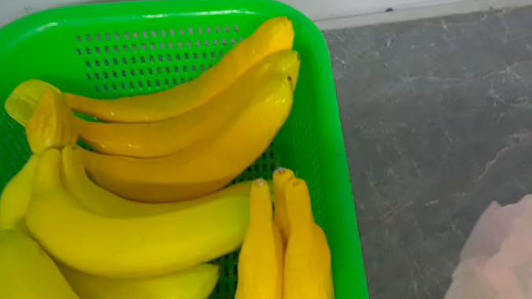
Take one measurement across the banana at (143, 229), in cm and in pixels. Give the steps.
Physical span ~ 13.1 cm
Edges: (30, 200), (230, 252)
Apparent span = sqrt((230 - 30)**2 + (252 - 200)**2) = 207 px
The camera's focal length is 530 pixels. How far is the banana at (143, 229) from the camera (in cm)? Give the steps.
Depth = focal length * physical span / apparent span = 530 * 13.1 / 207 = 33.5 cm
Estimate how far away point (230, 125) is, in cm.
36.9
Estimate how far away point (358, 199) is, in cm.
45.3
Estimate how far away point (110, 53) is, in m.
0.438
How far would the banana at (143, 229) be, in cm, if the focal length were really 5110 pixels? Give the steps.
Depth = focal length * physical span / apparent span = 5110 * 13.1 / 207 = 323.4 cm
